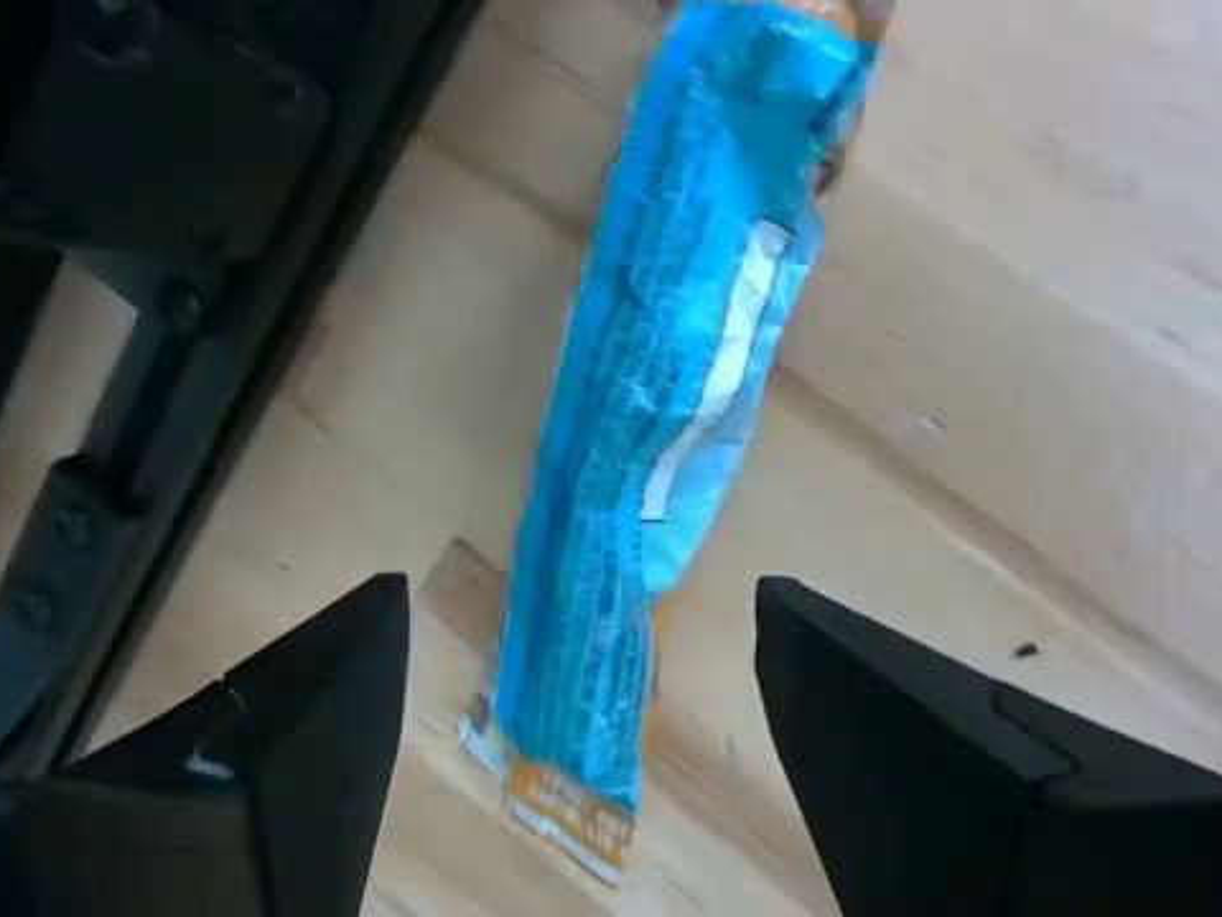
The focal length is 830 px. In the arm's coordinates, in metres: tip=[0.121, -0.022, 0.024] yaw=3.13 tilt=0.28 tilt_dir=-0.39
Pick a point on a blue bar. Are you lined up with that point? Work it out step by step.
Blue bar: at (665, 436)
Where the gripper would land: (592, 587)
Error right in the picture ≈ 0.009 m
Error up in the picture ≈ 0.021 m
Picture right, in the arm's axes = (cos(yaw), sin(yaw)) = (cos(3.13), sin(3.13)) = (-1.000, 0.012)
Picture up, in the arm's axes = (-sin(yaw), cos(yaw)) = (-0.012, -1.000)
Move = error right × picture right + error up × picture up = 0.009 × (-1.000, 0.012) + 0.021 × (-0.012, -1.000) = (-0.009, -0.021) m
Goal = tip + move = (0.121, -0.022) + (-0.009, -0.021) = (0.112, -0.043) m
Distance to move = √((-0.009)² + (-0.021)²) = 0.023 m
Lined up (within 0.02 m)? 0.023 ≥ 0.02, so no
